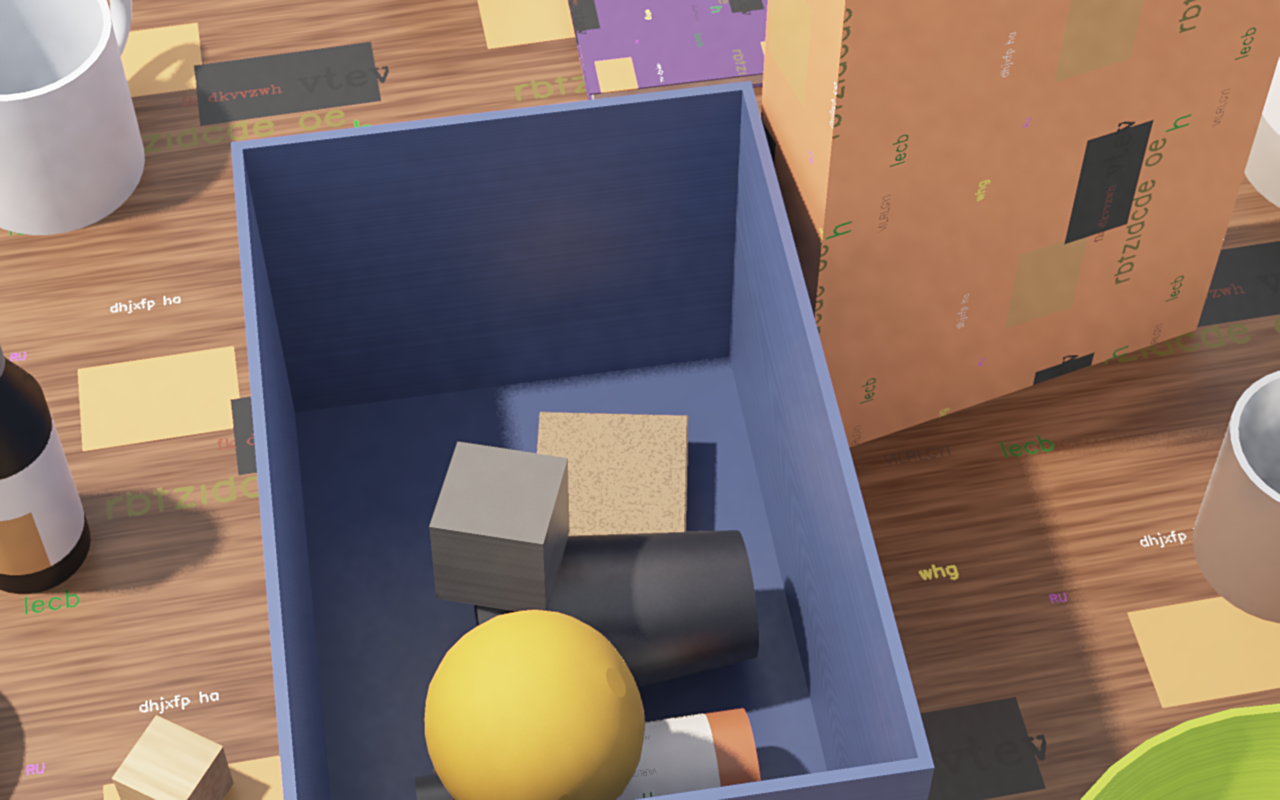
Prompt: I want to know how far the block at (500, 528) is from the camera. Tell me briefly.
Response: 83.9 cm or so.

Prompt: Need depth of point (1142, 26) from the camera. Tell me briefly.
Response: 85.8 cm.

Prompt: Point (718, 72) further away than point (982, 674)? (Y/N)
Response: Y.

